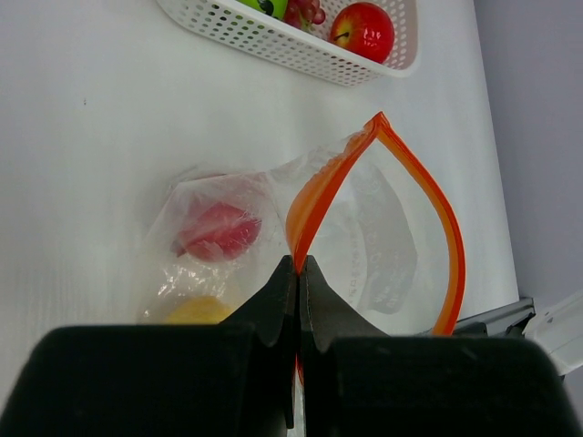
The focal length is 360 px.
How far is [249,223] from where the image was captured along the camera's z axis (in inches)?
13.99

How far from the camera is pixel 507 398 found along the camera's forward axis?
3.0 centimetres

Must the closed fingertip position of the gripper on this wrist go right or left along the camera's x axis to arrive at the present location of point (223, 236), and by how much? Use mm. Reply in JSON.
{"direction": "left", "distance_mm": 69}

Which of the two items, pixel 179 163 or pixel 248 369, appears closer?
pixel 248 369

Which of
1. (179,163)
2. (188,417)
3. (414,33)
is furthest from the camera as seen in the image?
(414,33)

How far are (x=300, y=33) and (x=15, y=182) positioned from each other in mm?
275

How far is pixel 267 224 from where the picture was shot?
37.4 cm

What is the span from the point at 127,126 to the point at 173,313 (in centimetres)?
17.4

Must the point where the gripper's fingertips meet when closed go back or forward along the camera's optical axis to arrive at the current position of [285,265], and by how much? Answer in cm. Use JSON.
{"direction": "back", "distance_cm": 2.0}

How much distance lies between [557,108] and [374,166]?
464 mm

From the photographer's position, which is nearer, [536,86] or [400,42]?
[400,42]

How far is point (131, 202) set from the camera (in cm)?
31.4

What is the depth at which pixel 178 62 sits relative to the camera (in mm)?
357

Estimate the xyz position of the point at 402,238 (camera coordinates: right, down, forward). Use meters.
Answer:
(0.152, 0.029, 0.511)

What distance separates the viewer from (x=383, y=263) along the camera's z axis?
18.75 inches

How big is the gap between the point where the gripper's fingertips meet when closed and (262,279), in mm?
218

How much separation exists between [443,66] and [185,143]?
533mm

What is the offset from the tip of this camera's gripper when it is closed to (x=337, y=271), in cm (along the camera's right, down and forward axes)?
(4.8, 4.4, 27.6)

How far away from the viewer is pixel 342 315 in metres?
0.085

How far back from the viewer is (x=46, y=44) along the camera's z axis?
292 millimetres

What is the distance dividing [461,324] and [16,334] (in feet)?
1.888

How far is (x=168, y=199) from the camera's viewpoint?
1.090 feet

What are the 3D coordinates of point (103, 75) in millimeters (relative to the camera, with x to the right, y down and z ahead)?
(-172, -129, 314)

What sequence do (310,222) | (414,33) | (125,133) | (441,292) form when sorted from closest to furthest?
1. (310,222)
2. (125,133)
3. (414,33)
4. (441,292)

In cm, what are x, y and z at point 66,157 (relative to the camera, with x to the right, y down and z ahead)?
(-18.8, -5.0, 28.9)

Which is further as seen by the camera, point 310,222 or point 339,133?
point 339,133

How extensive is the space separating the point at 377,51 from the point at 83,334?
47.7cm
